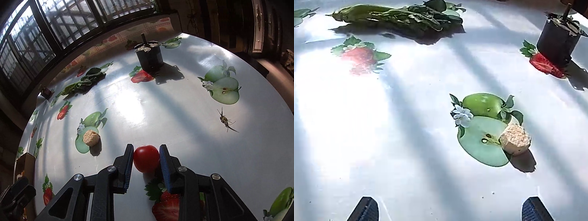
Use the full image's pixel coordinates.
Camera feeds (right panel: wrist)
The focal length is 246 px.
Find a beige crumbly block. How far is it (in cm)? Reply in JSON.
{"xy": [515, 138], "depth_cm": 21.0}
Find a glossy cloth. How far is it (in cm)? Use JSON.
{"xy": [411, 145], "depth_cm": 20.5}
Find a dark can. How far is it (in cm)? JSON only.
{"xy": [559, 37], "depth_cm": 31.0}
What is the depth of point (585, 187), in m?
0.21
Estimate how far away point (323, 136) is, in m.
0.20
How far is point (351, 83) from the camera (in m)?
0.24
